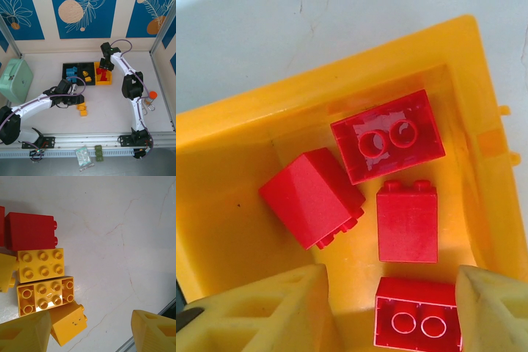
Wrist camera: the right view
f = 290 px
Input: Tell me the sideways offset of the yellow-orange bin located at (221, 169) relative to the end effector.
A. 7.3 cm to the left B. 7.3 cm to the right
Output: A. 7.3 cm to the left
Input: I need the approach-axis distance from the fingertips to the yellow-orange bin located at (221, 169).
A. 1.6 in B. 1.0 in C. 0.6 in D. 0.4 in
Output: A. 1.6 in
